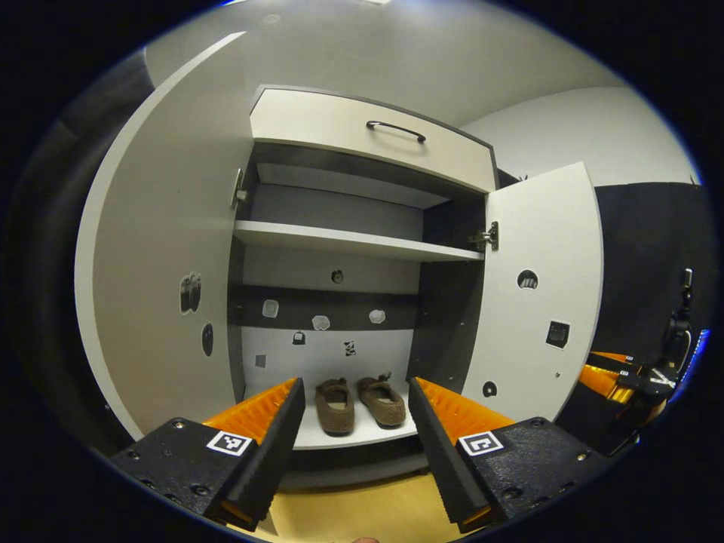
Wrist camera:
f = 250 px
I'd like the distance from the camera to the spot at pixel (x=415, y=169). (in m)
Answer:
roughly 0.389 meters
Need to know if the spot at pixel (x=464, y=235) is further from the camera than the spot at pixel (x=383, y=287). (yes/no)
Answer:
no
How far back from the lens is the spot at pixel (x=349, y=152) (m)?
Answer:
roughly 0.345 meters
